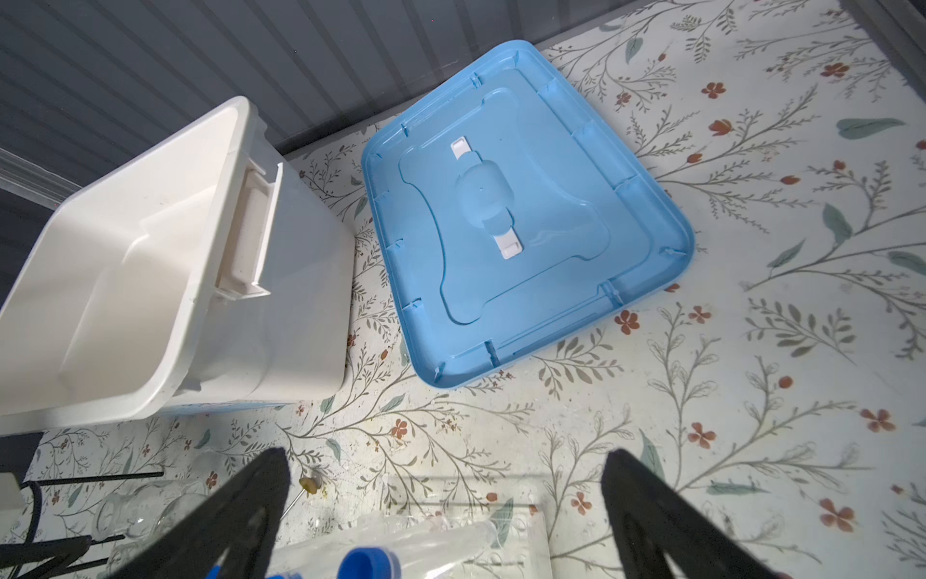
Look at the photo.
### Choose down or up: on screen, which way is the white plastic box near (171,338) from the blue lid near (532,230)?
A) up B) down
B

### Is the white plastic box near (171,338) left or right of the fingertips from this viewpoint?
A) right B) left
B

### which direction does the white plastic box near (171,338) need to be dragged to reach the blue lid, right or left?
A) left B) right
B

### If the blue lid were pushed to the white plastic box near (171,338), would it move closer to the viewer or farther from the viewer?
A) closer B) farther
A

